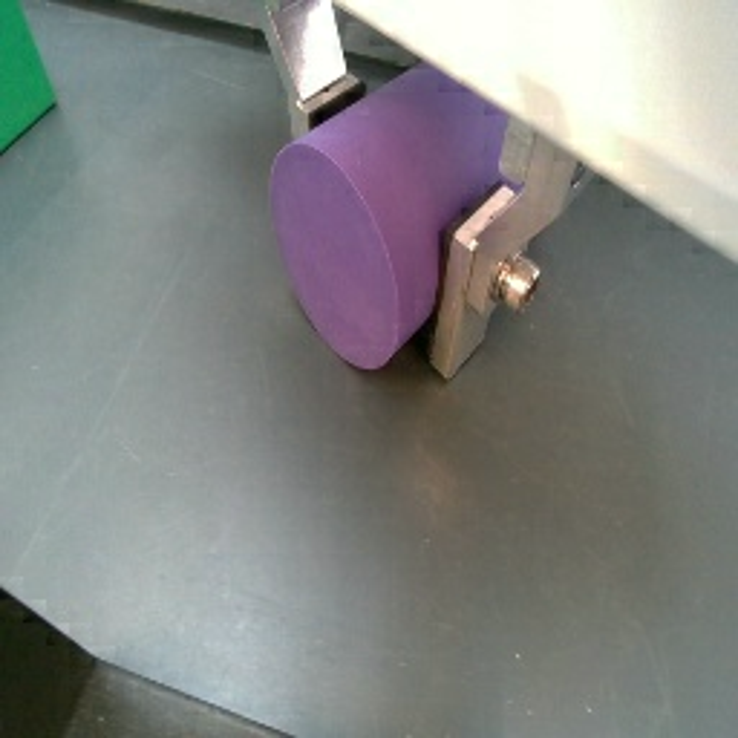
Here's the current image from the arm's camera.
Find the depth of the point at (x=246, y=139). [millimetres] 190 millimetres
Please tell me the depth of the point at (x=304, y=260) as seen from the camera. [millimetres] 136 millimetres
What is the depth separation between the point at (x=119, y=644) and the point at (x=237, y=396), the farther of the two (millimetres)? 32 millimetres
Determine whether the point at (x=563, y=381) or the point at (x=139, y=162) is closer to the camera. the point at (x=563, y=381)
For the log: distance between the point at (x=237, y=396) and the point at (x=246, y=139) (millimetres)? 100 millimetres
At what distance from the camera does the point at (x=295, y=433) appear (millimetres)? 125 millimetres
For the log: distance between the point at (x=119, y=644) and the point at (x=304, y=260) (millimetres)? 87 millimetres
